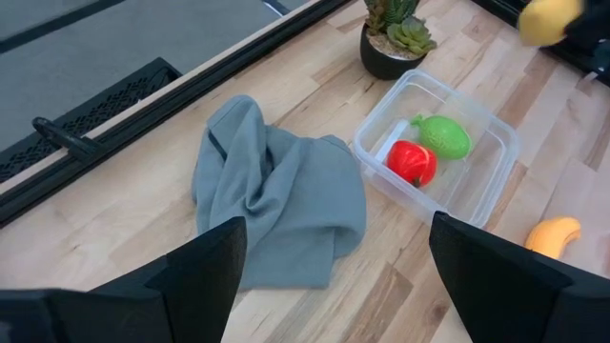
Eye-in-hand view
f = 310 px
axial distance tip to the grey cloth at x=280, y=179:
0.188 m.
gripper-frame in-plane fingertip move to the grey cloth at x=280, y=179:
0.038 m left, 0.053 m down.
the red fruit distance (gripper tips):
0.276 m.
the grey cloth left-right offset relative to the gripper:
0.038 m left.
